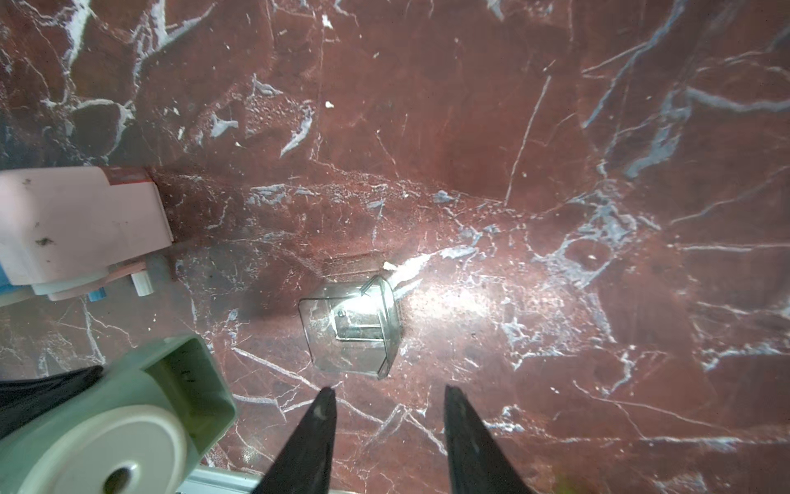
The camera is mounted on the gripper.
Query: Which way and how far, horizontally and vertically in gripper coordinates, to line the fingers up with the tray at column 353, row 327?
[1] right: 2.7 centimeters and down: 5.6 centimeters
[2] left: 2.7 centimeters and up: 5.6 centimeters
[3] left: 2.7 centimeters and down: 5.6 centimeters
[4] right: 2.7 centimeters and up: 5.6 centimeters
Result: [3]
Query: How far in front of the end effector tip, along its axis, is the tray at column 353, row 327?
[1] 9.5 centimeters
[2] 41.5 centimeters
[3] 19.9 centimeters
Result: [1]
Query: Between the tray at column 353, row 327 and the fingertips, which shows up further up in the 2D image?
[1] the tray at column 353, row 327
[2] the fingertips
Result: [1]
